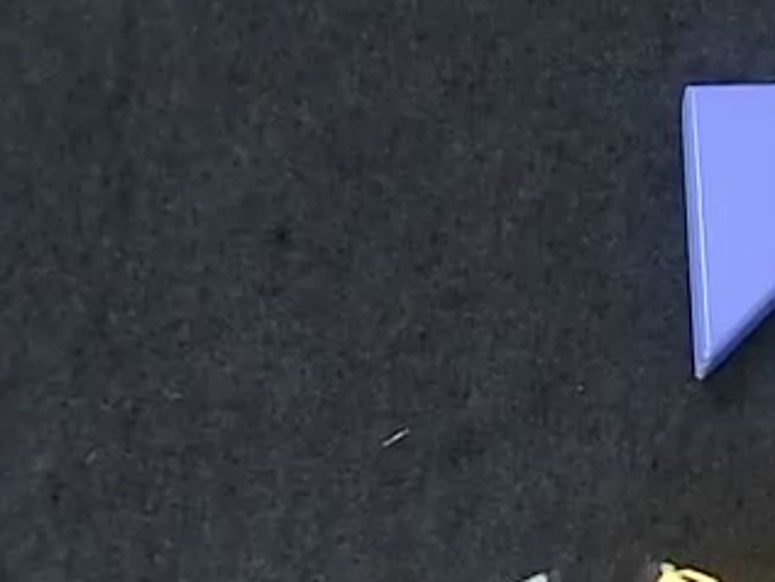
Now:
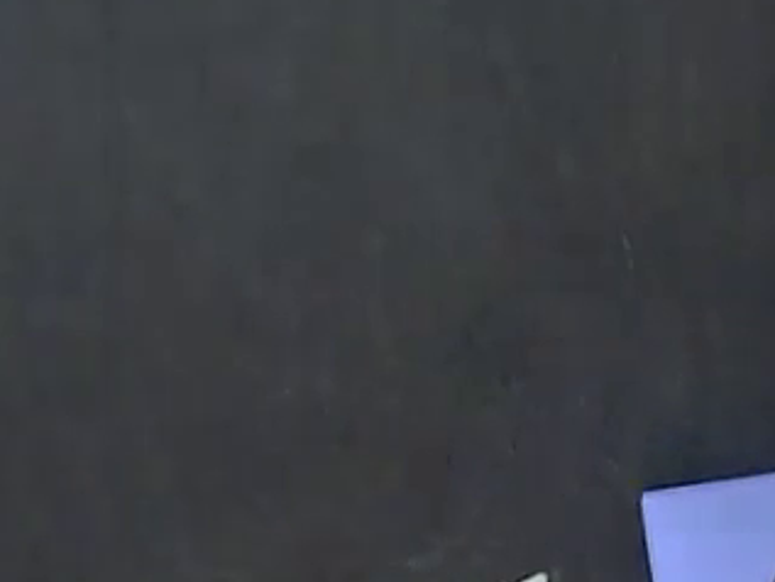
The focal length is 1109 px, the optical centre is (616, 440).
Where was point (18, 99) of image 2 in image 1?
out of view
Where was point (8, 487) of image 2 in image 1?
[65, 40]
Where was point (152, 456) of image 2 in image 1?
[212, 29]
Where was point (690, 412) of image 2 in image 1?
[736, 52]
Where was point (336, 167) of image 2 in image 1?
out of view
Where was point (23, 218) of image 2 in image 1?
out of view
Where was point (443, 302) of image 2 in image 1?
out of view
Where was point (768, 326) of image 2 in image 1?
out of view
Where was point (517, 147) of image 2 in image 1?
out of view
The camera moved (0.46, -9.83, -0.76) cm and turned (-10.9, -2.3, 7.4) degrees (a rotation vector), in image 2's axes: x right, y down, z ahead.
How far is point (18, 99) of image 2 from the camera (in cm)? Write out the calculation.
Match in image 1: out of view, so can't triangulate
Depth ~ 19.1 cm
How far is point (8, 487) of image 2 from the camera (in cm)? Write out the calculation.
Match in image 1: (65, 40)
Lens distortion: small
With the camera's turn undone = (65, 40) rotated by (10.9, 2.3, -7.4) degrees = (12, -127)
Parallax in y = -127 - 487 = -614 px
Pixels from centre = -127 - 440 = -567 px
Depth = (focal length * move down - pixels from centre * move ahead) / parallax = (1109 * (-9.83) - (-567) * (-0.76)) / (-614) = (-10901.47 - 430.92) / (-614) = -11332.39 / (-614) = 18.5 cm
